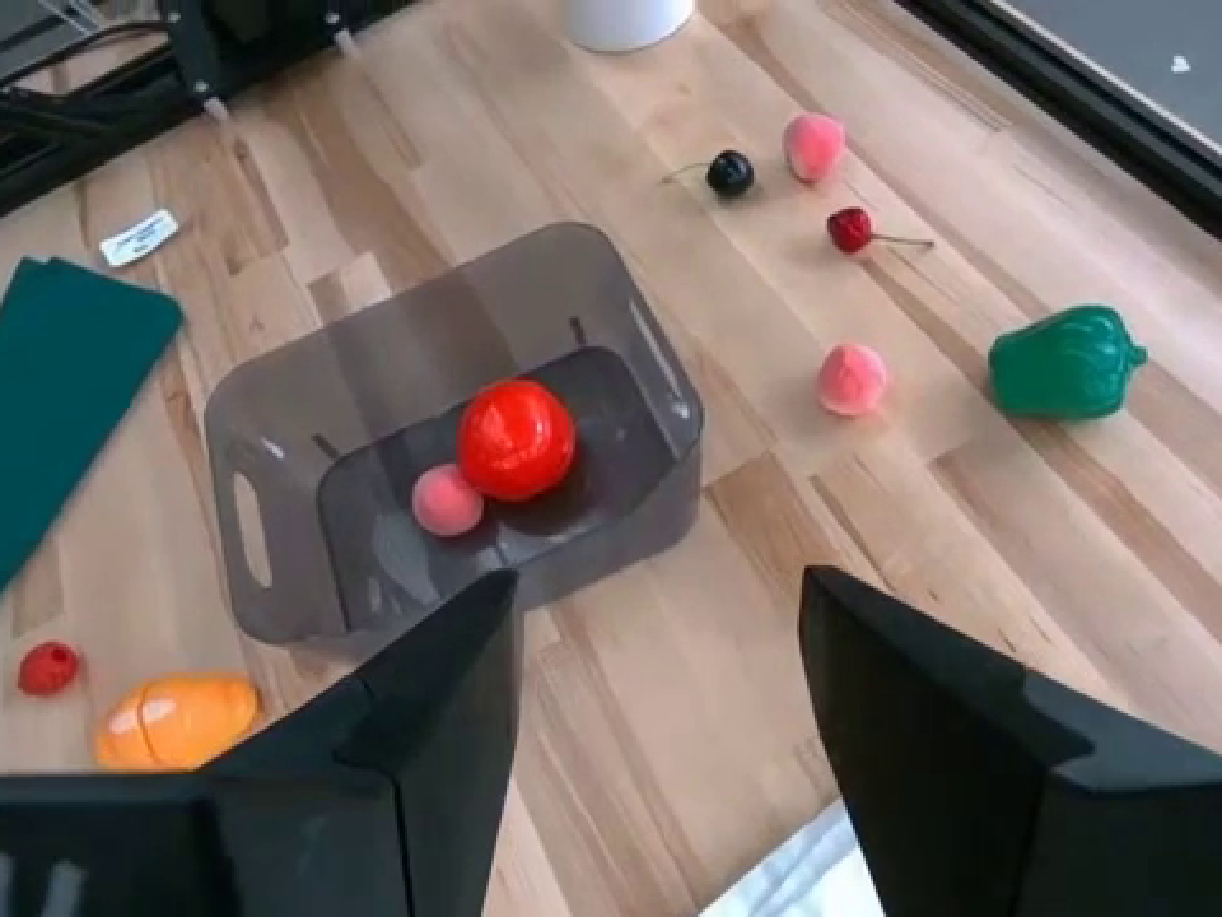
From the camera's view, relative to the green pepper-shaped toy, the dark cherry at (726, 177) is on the left.
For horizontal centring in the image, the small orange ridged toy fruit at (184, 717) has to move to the right.
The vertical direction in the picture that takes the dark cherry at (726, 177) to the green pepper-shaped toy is down.
